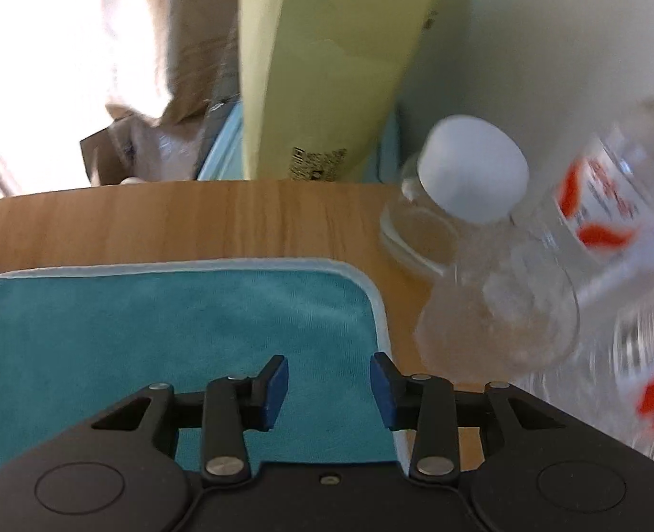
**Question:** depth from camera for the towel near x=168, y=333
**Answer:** Approximately 18.6 cm.

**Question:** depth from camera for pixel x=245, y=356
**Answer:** Approximately 18.7 cm.

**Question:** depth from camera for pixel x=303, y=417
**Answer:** Approximately 17.5 cm.

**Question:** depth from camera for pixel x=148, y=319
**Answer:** Approximately 18.7 cm.

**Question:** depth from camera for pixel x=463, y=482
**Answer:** Approximately 5.2 cm.

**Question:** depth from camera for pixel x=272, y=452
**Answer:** Approximately 16.3 cm.

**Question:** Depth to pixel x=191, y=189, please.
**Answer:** Approximately 24.0 cm.

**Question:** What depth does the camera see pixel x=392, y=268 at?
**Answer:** Approximately 23.0 cm.

